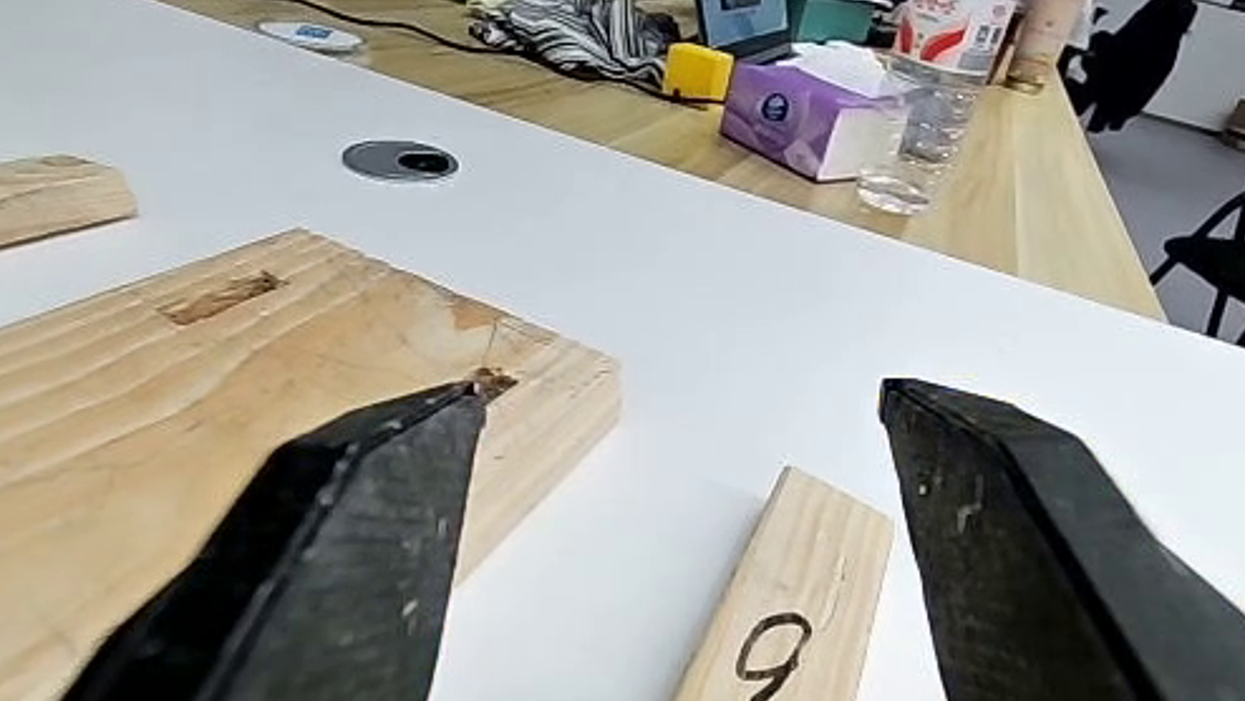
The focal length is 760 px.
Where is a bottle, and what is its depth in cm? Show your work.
Location: (961, 6)
Endpoints: (900, 27), (999, 49)
Size in pixels = √((999 - 900)² + (49 - 27)²) = 101 px
Physical size ≈ 6.8 cm
Distance from the camera = focal length × physical size / size in pixels = 760 × 6.8 / 101 = 51.2 cm
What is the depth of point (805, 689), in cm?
16.3
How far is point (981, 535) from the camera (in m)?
0.073
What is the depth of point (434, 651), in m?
0.084
